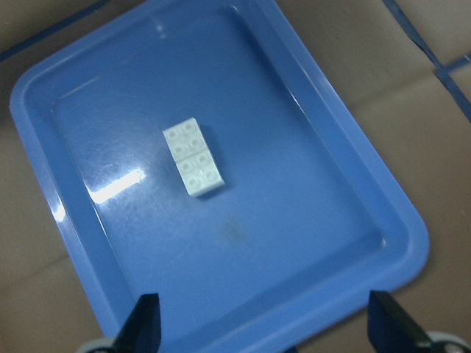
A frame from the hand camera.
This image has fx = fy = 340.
Distance from the fingertips to the tray at pixel (257, 262): 0.139 metres.
